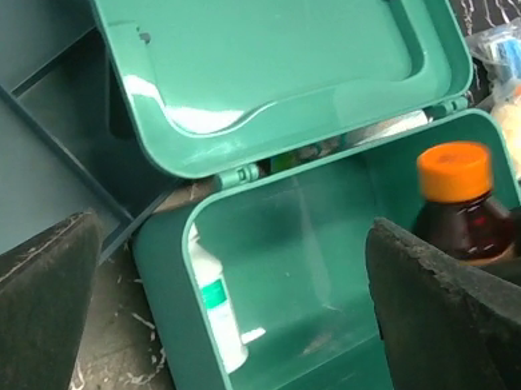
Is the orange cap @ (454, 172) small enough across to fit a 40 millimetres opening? Yes.
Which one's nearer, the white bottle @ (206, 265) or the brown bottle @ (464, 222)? brown bottle
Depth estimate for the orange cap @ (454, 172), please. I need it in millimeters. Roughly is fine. 215
